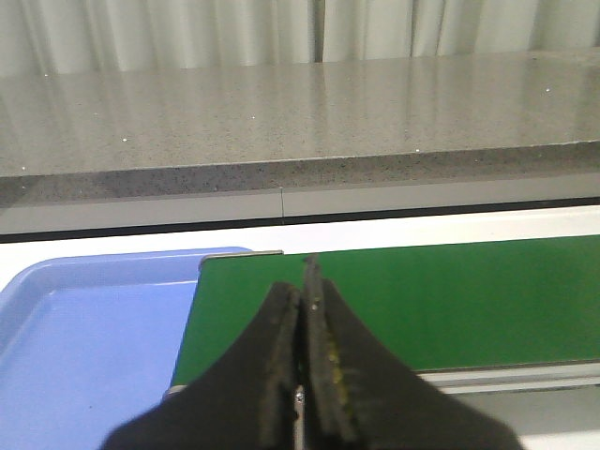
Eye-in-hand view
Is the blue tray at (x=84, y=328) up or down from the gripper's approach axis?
down
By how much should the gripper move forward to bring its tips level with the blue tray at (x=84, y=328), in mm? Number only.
286
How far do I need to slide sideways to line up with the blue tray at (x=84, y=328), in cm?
20.4 left
